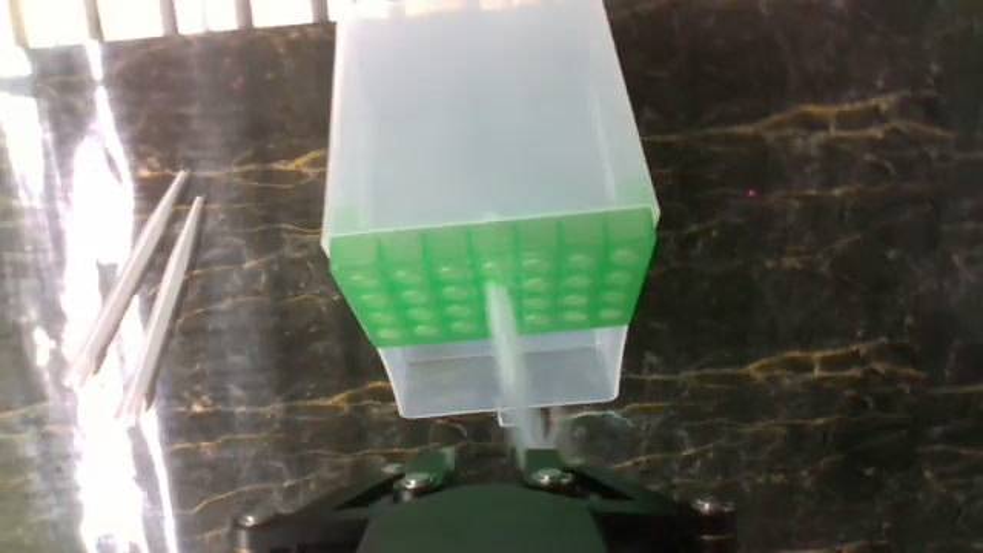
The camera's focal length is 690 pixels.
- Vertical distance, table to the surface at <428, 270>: 13.9cm
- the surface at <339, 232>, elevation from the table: 14.2cm
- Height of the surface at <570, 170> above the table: 12.7cm
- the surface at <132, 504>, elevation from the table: 0.0cm
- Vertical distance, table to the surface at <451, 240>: 14.4cm
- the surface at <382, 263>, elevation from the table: 14.4cm
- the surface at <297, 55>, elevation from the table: 0.0cm
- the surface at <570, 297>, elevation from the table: 11.7cm
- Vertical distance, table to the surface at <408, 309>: 11.8cm
